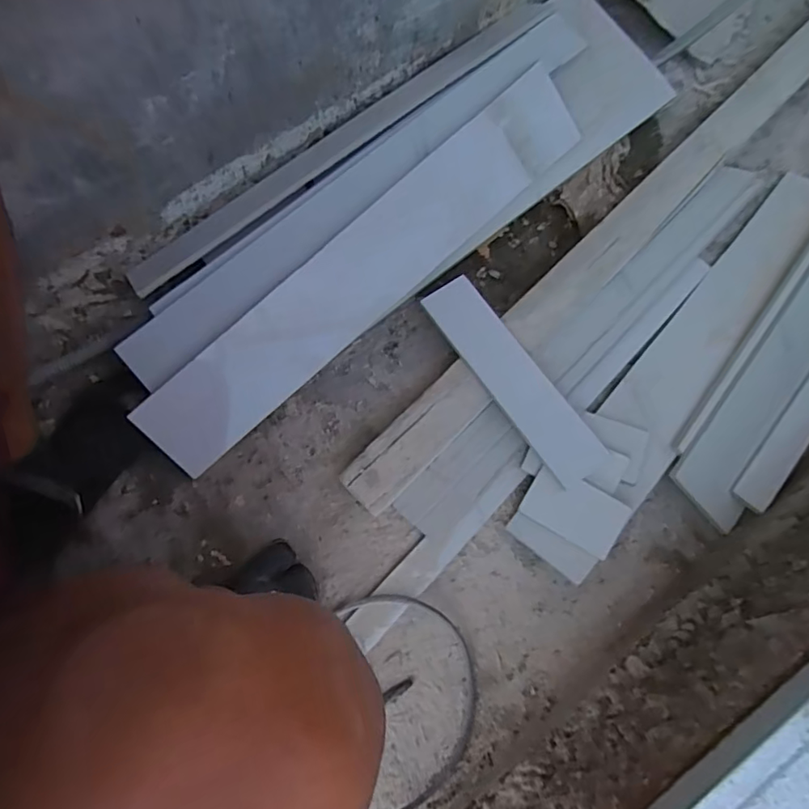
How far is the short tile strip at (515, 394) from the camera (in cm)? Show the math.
Opposite edges: (438, 288), (590, 476)
Actual size ≈ 25.4 cm
Size in the image = sqrt((590 - 438)^2 + (476 - 288)^2) = 242 px
Focal length ≈ 560 px
Distance = focal length * actual size / size in the image = 560 * 25.4 / 242 = 58.8 cm
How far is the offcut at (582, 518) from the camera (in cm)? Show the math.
Opposite edges: (531, 483), (619, 535)
Actual size ≈ 10.1 cm
Size in the image = sqrt((619 - 531)^2 + (535 - 483)^2) = 102 px
Distance = focal length * actual size / size in the image = 560 * 10.1 / 102 = 55.5 cm
